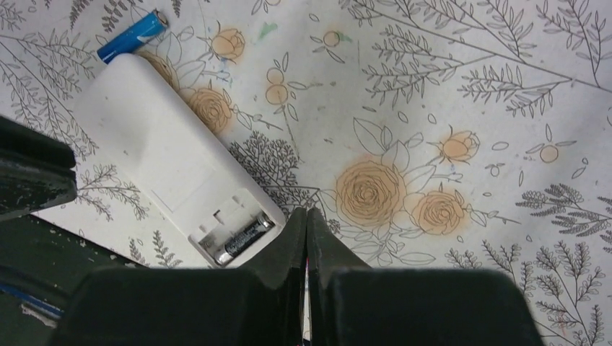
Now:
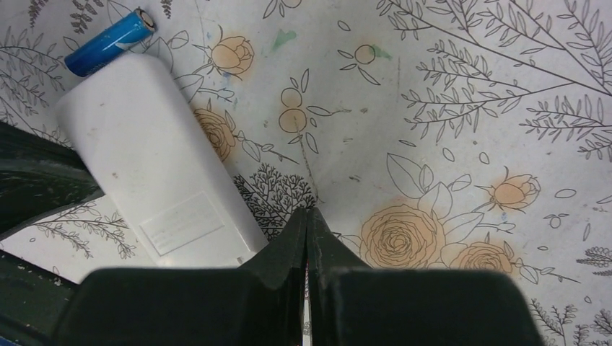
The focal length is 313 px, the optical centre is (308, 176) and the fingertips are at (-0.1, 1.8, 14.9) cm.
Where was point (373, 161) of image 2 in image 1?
[342, 125]
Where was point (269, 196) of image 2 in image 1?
[259, 158]
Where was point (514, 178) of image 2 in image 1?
[458, 134]
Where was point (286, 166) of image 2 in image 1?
[272, 132]
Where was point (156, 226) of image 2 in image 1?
[165, 187]
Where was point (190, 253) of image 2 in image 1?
[195, 205]
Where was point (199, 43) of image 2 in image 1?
[202, 35]
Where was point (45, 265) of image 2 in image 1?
[72, 229]
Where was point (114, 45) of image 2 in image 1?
[136, 39]
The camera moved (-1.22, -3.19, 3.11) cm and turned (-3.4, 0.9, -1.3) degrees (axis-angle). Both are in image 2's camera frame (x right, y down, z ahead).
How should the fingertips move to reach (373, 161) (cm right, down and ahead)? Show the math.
Match in image 1: (342, 125)
Lens distortion: small
Corrected for the turn = (342, 125) rotated by (3.4, -0.9, 1.3) degrees = (339, 107)
Parallax in y = 107 − 161 = -54 px
Pixels from centre = 107 − 176 = -69 px
Depth = (focal length × move down − pixels from centre × move ahead) ÷ parallax = (313 × (-3.19) − (-69) × 3.11) ÷ (-54) = (-998.47 − (-214.59)) ÷ (-54) = -783.88 ÷ (-54) = 14.5 cm
Right of the camera = (x − centre x) × depth ÷ focal length = (373 − 308) × 14.5 ÷ 313 = 3.0 cm
Down from the camera = (y − centre y) × depth ÷ focal length = (161 − 176) × 14.5 ÷ 313 = -0.7 cm
From the fingertips = (right, down, depth) − fingertips = (3.0, -0.7, 14.5) − (-0.1, 1.8, 14.9) = (3.1, -2.5, -0.4) cm
Between the fingers? no
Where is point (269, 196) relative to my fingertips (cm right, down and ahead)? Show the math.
Match in image 1: (259, 158)
Lens distortion: small
Corrected for the turn = (259, 158) rotated by (3.4, -0.9, 1.3) degrees = (254, 138)
Parallax in y = 138 − 196 = -58 px
Pixels from centre = 138 − 176 = -38 px
Depth = (focal length × move down − pixels from centre × move ahead) ÷ parallax = (313 × (-3.19) − (-38) × 3.11) ÷ (-58) = (-998.47 − (-118.18)) ÷ (-58) = -880.29 ÷ (-58) = 15.2 cm
Right of the camera = (x − centre x) × depth ÷ focal length = (269 − 308) × 15.2 ÷ 313 = -1.9 cm
Down from the camera = (y − centre y) × depth ÷ focal length = (196 − 176) × 15.2 ÷ 313 = 1.0 cm
From the fingertips = (right, down, depth) − fingertips = (-1.9, 1.0, 15.2) − (-0.1, 1.8, 14.9) = (-1.8, -0.8, 0.3) cm
Between the fingers? maybe
